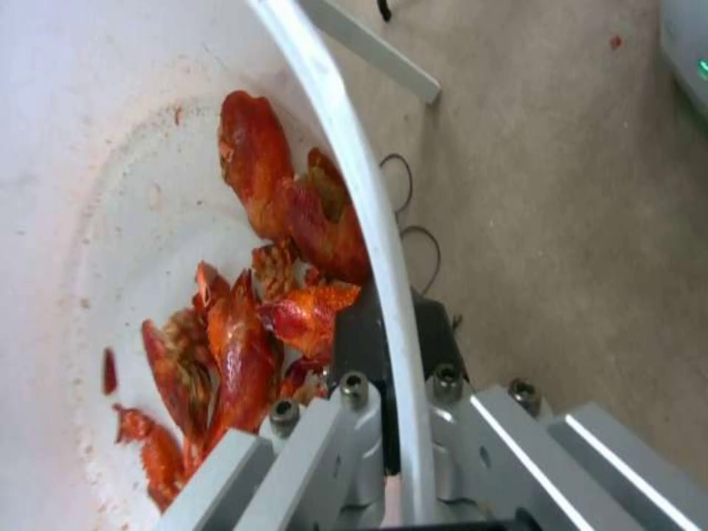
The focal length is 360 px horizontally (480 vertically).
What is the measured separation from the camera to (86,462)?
20.4 centimetres
